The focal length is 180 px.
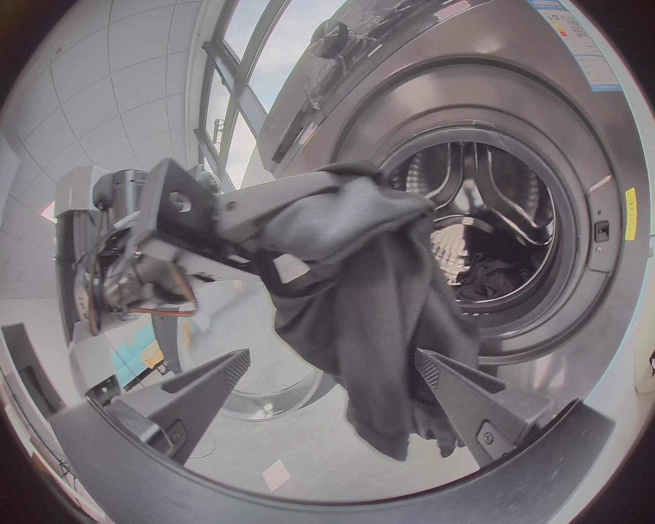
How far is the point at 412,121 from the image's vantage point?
0.159 m

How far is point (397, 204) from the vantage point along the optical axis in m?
0.077

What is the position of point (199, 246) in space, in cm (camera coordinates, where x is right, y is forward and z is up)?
(-6.5, 7.7, 0.8)

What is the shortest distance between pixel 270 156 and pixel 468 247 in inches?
22.45

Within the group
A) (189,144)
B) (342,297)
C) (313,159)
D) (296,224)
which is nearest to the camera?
(296,224)

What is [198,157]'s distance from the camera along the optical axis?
2.523 metres

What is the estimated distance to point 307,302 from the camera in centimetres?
12.0

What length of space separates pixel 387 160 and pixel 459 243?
0.403 meters

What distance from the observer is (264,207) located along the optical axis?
0.088 metres

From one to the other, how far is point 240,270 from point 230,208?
4.2cm

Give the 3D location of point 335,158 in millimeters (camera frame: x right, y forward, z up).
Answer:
(10, 253, 162)

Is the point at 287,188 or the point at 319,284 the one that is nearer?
the point at 287,188

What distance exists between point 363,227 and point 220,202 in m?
0.080

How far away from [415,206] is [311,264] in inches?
2.37

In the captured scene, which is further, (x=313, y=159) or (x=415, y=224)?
(x=313, y=159)

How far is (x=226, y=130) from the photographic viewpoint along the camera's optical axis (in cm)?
153.7

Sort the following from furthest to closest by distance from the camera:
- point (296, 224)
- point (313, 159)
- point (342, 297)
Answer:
point (313, 159), point (342, 297), point (296, 224)

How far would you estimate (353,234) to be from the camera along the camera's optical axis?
2.94 inches

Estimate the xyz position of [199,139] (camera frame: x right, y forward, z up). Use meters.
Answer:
(-1.958, 1.978, 1.870)

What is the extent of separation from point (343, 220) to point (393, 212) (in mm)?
24

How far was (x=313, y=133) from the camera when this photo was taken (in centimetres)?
24.4

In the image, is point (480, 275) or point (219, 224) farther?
point (480, 275)

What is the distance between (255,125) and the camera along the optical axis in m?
1.095
